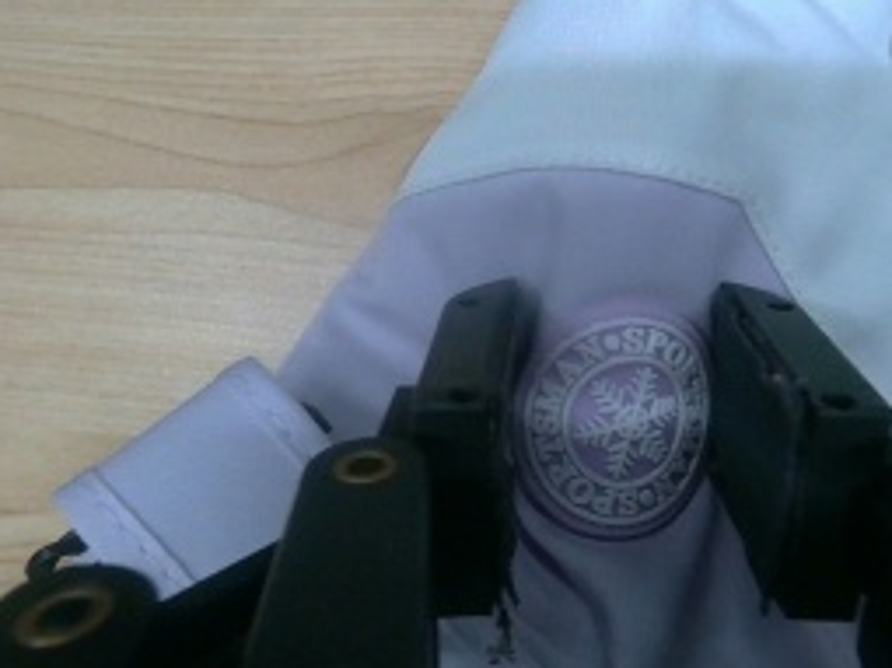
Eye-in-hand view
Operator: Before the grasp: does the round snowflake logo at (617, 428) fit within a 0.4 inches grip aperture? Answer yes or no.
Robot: No.
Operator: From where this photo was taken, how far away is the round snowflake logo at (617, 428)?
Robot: Approximately 10 centimetres.
